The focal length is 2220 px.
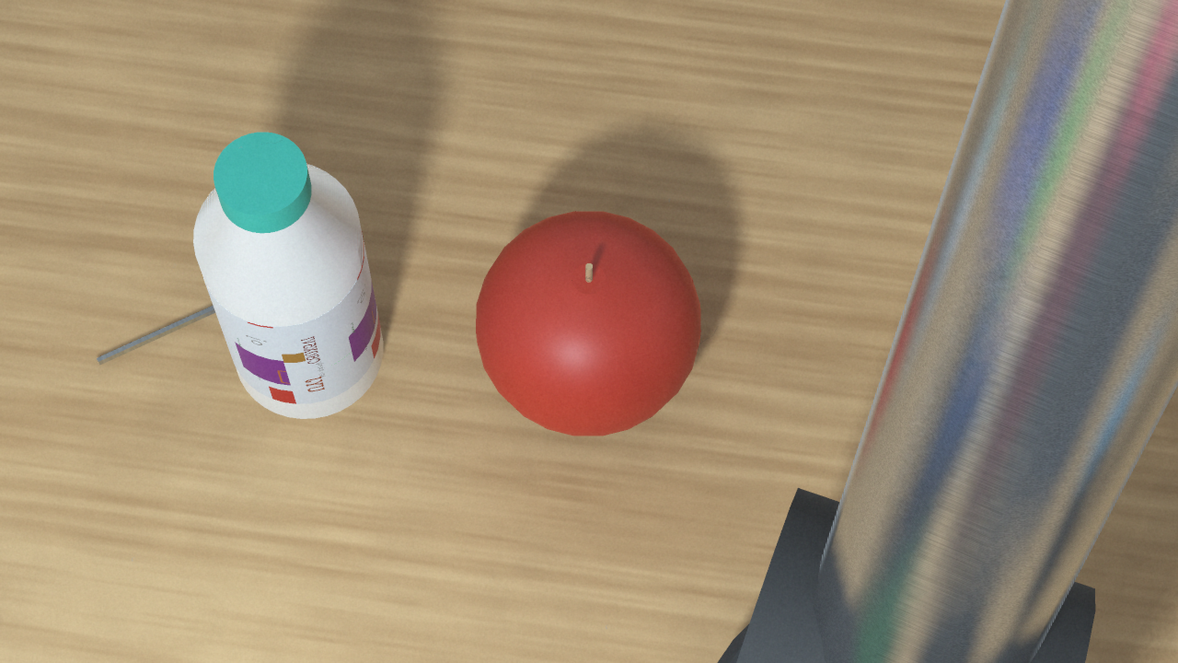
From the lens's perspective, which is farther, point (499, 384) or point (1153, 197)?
point (499, 384)

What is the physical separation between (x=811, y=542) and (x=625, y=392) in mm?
147

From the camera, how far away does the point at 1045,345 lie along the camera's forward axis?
1.560ft

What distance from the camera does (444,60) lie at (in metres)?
0.889

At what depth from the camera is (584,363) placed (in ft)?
2.508

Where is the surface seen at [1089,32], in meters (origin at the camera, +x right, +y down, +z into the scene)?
(0.093, -0.055, 0.410)

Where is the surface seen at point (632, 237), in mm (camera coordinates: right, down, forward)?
(15, -33, 781)

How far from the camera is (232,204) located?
70.3 centimetres

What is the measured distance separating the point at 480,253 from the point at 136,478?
0.510 ft

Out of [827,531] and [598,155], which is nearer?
[827,531]

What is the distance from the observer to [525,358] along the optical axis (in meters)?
0.770

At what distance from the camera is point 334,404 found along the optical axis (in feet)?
2.692

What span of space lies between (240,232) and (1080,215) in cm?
34.9

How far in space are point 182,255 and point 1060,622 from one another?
38.2 cm

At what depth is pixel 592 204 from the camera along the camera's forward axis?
34.00 inches

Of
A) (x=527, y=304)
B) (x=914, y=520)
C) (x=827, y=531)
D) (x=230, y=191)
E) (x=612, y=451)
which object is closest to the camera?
(x=914, y=520)

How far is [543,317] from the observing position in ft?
2.513
